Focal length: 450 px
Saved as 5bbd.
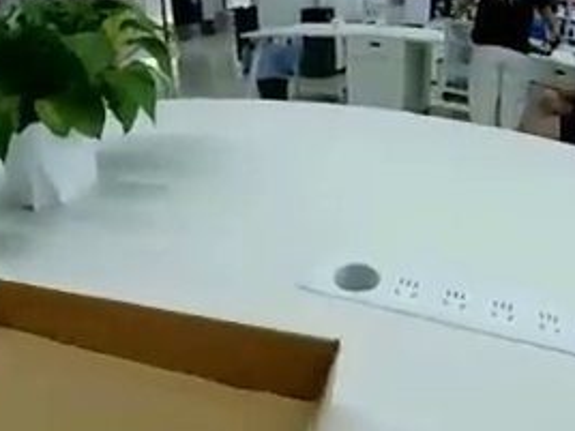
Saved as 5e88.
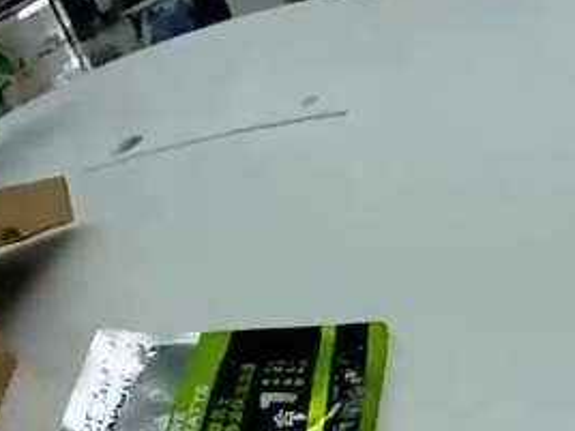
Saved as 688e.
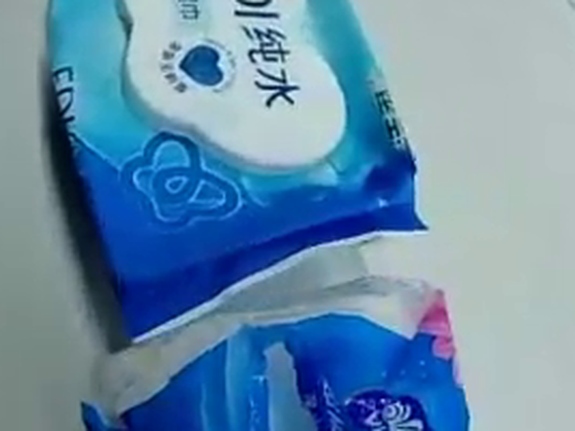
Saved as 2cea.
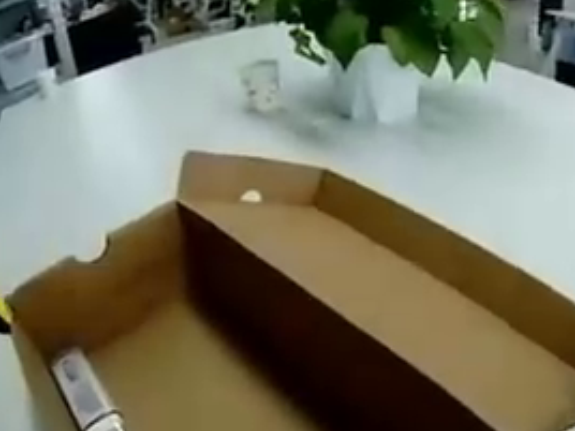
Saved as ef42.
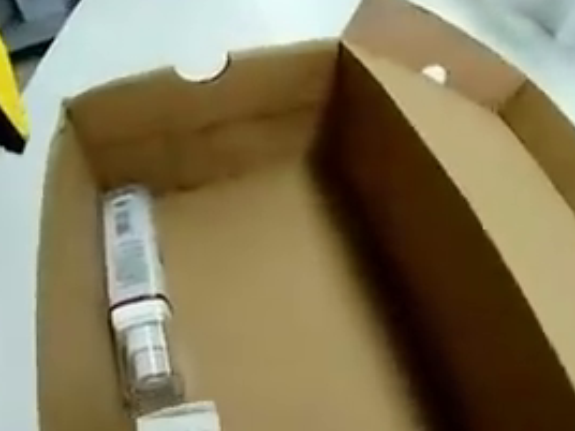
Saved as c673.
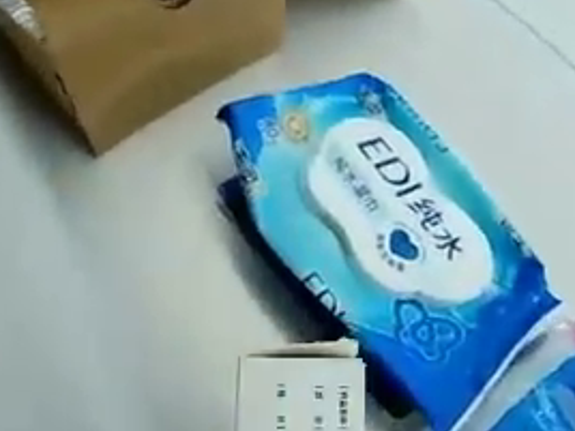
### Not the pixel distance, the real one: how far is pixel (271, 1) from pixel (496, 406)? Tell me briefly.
Somewhere around 10.4 inches.

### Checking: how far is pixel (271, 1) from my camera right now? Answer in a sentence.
That's 10.8 inches.

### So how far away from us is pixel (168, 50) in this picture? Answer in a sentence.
It's 9.8 inches away.

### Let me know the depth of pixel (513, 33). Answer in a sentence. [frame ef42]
I'd estimate 18.6 inches.

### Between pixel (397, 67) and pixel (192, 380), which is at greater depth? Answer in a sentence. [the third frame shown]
Pixel (397, 67) is more distant.

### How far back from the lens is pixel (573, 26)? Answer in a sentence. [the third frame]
Its depth is about 10.7 inches.

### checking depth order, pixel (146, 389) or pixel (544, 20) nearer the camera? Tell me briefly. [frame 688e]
Looks like pixel (146, 389).

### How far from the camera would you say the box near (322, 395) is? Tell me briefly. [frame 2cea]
Close to 10.5 inches.

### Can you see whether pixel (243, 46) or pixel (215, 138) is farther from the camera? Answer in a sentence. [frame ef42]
Pixel (243, 46) is further away.

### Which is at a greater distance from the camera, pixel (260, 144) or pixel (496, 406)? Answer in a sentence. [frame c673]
Pixel (260, 144) is more distant.

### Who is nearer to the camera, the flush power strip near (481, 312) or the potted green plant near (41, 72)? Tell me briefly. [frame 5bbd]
Going with the flush power strip.

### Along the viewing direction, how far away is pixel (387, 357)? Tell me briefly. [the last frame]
6.7 inches from the camera.

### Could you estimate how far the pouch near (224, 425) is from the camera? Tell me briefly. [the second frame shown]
Somewhere near 6.9 inches.

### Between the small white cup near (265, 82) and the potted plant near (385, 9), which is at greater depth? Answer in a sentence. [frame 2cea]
The small white cup is further.

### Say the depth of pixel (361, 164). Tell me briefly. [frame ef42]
Close to 9.6 inches.

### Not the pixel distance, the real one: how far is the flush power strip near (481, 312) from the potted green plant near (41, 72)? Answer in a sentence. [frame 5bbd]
That's roughly 20.7 inches.

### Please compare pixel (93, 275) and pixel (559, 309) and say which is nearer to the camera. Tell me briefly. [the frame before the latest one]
Closer: pixel (559, 309)

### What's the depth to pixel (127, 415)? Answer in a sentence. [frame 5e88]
It's roughly 7.7 inches from the lens.

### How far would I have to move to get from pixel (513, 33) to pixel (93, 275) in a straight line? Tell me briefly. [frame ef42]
About 20.4 inches, straight-line.

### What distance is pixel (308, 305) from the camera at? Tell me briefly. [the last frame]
8.8 inches.

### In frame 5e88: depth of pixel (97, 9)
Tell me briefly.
198.1 inches.

